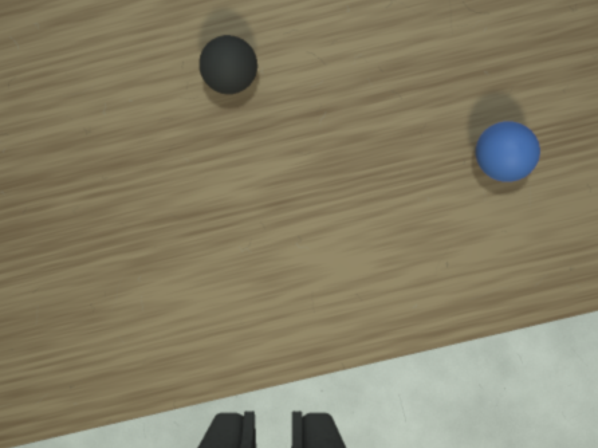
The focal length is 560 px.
Relative to the camera, the ball at <507, 152> sits at a depth of 34.7 centimetres.
The approach-axis offset between the TCP and the ball at <228, 65> is 27.1 centimetres.
From the hand camera's perspective, the ball at <228, 65> is offset from the gripper centerline by 0.5 centimetres up.
In the gripper's forward direction, the gap from the tips to the spot at pixel <414, 75> measures 30.0 centimetres.
The distance from the fingertips to the spot at pixel <526, 124> is 32.7 centimetres.
Horizontally, the ball at <228, 65> is offset from the gripper to the left.
